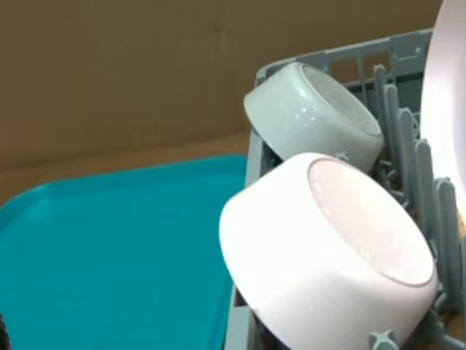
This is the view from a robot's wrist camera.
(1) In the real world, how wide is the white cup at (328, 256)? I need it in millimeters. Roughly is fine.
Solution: 101 mm.
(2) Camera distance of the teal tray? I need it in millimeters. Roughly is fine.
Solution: 465 mm.
